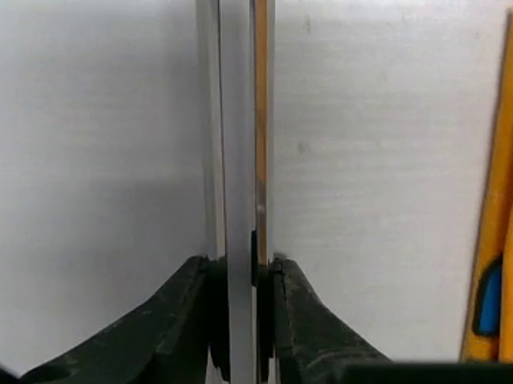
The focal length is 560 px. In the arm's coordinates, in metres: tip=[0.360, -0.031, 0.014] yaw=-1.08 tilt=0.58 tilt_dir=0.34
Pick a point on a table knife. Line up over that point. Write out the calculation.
Table knife: at (232, 75)
Where the gripper would land: (242, 272)
Gap right in the image ~ -0.002 m
Gap up in the image ~ 0.051 m
Image right, in the arm's axes = (cos(yaw), sin(yaw)) = (cos(-1.08), sin(-1.08)) = (0.471, -0.882)
Image up, in the arm's axes = (-sin(yaw), cos(yaw)) = (0.882, 0.471)
Move = gap right * image right + gap up * image up = -0.002 * (0.471, -0.882) + 0.051 * (0.882, 0.471) = (0.044, 0.026) m
Goal = tip + move = (0.360, -0.031) + (0.044, 0.026) = (0.404, -0.005) m
Distance to move = sqrt(0.044**2 + 0.026**2) = 0.051 m
Lined up before moving (within 0.02 m)? 0.051 >= 0.02, so no
